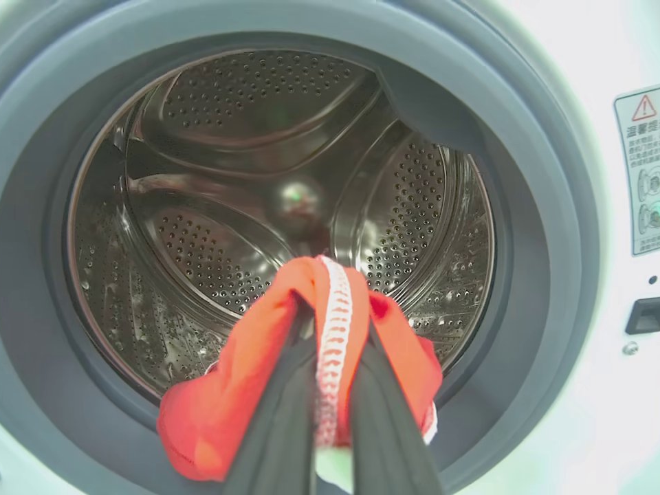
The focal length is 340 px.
Tell which is farther away: pixel (60, 426) or pixel (564, 129). -> Pixel (60, 426).
Can you tell me which is farther away, pixel (137, 75) or pixel (484, 354)? -> Pixel (484, 354).
Between pixel (491, 152) and pixel (620, 365), which is further from where the shot was taken? -> Pixel (620, 365).
Can you tell how far pixel (576, 214) is from the camera (inches)? -> 5.6 in.
How long would a straight line from pixel (564, 129) to pixel (620, 365) be (inches)? -> 5.7 in.
